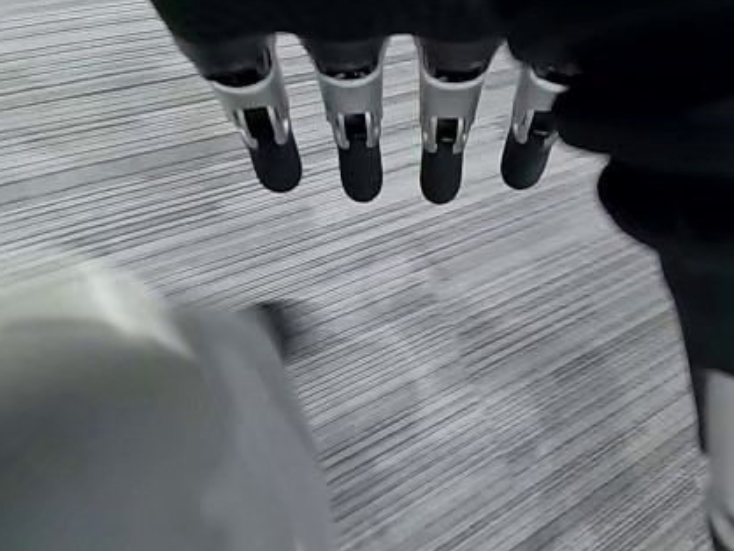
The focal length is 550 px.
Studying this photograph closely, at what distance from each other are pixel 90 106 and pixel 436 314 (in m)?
0.448

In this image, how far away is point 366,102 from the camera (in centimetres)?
13.5

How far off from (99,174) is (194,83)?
0.490ft

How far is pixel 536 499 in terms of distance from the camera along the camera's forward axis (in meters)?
0.685

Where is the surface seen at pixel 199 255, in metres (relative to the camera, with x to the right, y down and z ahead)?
(-0.184, -0.020, 0.645)

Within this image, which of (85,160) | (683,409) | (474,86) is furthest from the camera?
(683,409)

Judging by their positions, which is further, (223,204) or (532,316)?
(532,316)

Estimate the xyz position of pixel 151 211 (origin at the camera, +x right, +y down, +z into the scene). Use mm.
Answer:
(-232, -67, 644)

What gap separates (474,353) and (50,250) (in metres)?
0.485

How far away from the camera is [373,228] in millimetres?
698

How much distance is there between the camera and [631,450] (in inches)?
29.11

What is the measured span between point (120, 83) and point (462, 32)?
688 mm

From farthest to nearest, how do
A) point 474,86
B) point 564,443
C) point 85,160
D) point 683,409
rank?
1. point 683,409
2. point 564,443
3. point 85,160
4. point 474,86

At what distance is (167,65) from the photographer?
2.239 ft

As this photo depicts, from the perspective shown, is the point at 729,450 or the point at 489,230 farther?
the point at 489,230

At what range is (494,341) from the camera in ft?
2.336

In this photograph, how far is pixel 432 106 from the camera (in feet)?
0.416

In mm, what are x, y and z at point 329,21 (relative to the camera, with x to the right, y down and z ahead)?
(-4, -30, 69)

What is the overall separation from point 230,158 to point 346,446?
0.361 metres

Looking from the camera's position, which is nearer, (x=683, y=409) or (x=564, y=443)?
(x=564, y=443)

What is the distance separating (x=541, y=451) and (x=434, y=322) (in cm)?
23.0

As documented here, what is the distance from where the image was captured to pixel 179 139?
668 mm

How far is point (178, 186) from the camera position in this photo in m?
0.657
